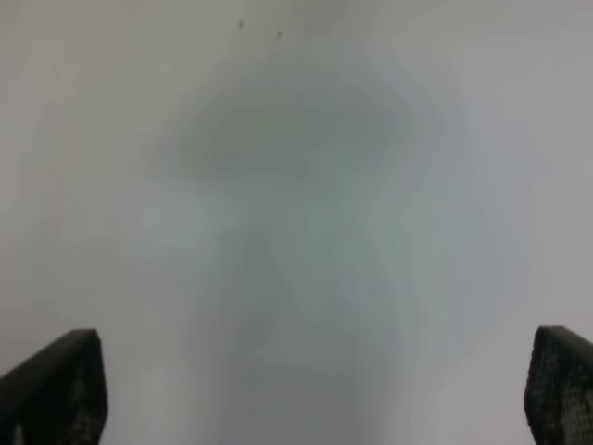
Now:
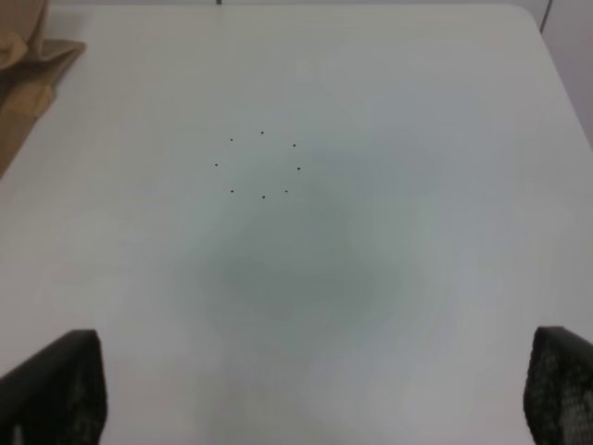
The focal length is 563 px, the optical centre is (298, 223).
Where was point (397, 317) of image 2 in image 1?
[432, 193]
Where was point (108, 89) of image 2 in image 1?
out of view
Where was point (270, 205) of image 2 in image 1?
[290, 47]
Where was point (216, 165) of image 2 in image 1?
out of view
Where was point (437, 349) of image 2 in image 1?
[474, 232]
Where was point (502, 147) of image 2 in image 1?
out of view
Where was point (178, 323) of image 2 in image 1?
[183, 190]
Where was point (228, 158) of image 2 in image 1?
out of view
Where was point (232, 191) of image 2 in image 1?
[244, 26]
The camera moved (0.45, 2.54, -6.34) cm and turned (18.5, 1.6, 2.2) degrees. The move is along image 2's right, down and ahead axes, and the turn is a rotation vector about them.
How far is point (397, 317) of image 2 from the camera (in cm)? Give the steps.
In image 1: (432, 193)
Lens distortion: small
Without the rotation = (432, 193) rotated by (-18.5, -1.6, -2.2) degrees = (422, 373)
Shift in y = 373 - 317 = 56 px
Pixels from centre = 373 - 223 = 150 px
Depth = (focal length · move down - pixels from centre · move ahead) / shift = (563 · 2.54 - 150 · (-6.34)) / 56 = (1430.02 - (-951)) / 56 = 2381.02 / 56 = 42.5 cm
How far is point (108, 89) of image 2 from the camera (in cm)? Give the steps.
In image 1: out of view, so can't triangulate
Estimated depth ≈ 58.6 cm
